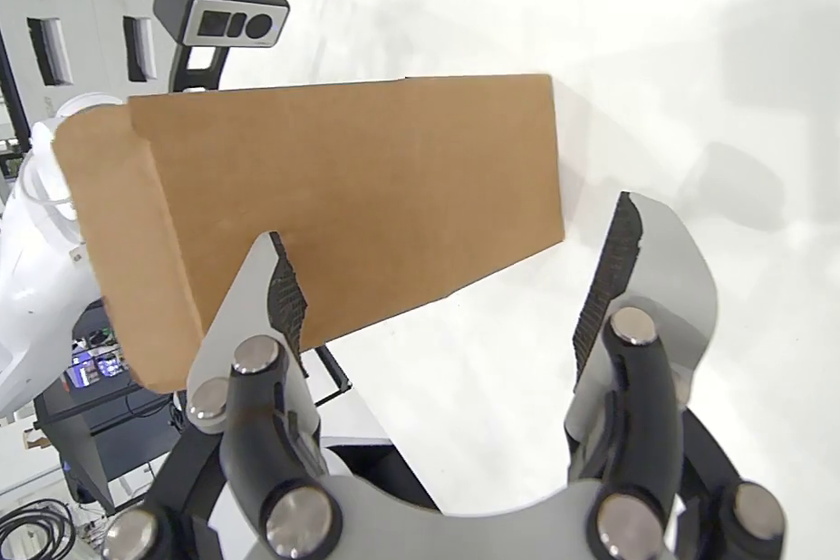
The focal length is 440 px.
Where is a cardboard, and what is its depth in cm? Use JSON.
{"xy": [397, 193], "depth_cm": 15.2}
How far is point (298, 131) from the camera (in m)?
0.12
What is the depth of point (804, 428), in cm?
16.0
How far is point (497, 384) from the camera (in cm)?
28.8
